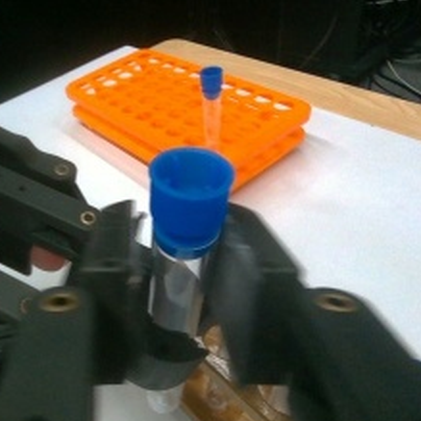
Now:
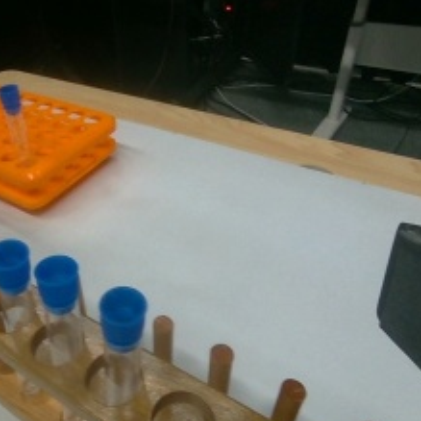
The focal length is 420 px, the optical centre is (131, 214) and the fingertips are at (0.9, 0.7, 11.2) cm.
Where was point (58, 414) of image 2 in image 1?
out of view
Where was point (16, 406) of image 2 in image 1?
[202, 419]
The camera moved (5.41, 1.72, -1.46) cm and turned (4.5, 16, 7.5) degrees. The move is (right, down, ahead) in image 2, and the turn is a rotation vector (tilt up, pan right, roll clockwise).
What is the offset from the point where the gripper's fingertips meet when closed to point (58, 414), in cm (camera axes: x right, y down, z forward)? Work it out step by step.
Same point in image 1: out of view, so can't triangulate
Depth ≈ 22.3 cm
Right of the camera = (x − centre x) × depth / focal length = (58 − 131) × 22.3 / 420 = -3.9 cm
Down from the camera = (y − centre y) × depth / focal length = (414 − 214) × 22.3 / 420 = 10.6 cm
Offset = (right, down, depth) − fingertips = (-3.9, 10.6, 22.3) − (0.9, 0.7, 11.2) = (-4.8, 9.9, 11.1) cm
Between the fingers? no
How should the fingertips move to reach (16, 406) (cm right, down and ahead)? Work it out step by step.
Same point in image 1: (202, 419)
Lens distortion: small
Corrected for the turn = (202, 419) rotated by (-4.5, -16, -7.5) degrees = (114, 454)
Disparity in x = 114 − 16 = 98 px
Pixels from centre = 114 − 131 = -17 px
Depth = (focal length × move right − pixels from centre × move ahead) / disparity = (420 × 5.41 − (-17) × (-1.46)) / 98 = (2272.2 − 24.82) / 98 = 2247.38 / 98 = 22.9 cm
Right of the camera = (x − centre x) × depth / focal length = (16 − 131) × 22.9 / 420 = -6.3 cm
Down from the camera = (y − centre y) × depth / focal length = (406 − 214) × 22.9 / 420 = 10.5 cm
Offset = (right, down, depth) − fingertips = (-6.3, 10.5, 22.9) − (0.9, 0.7, 11.2) = (-7.2, 9.8, 11.7) cm
Between the fingers? no
